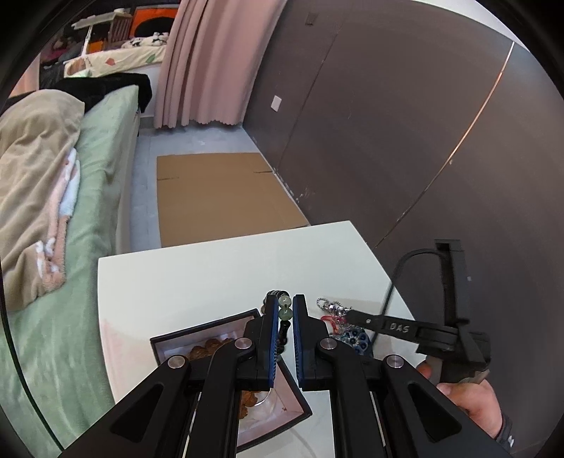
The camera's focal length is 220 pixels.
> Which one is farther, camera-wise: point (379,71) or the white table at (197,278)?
point (379,71)
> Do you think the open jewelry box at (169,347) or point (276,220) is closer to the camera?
the open jewelry box at (169,347)
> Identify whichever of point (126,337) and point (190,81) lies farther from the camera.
point (190,81)
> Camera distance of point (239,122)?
approximately 156 cm
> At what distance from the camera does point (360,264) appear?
approximately 36 cm
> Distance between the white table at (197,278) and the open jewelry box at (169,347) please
approximately 10 cm
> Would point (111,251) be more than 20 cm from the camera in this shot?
yes
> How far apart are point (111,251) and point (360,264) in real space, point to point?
approximately 46 cm
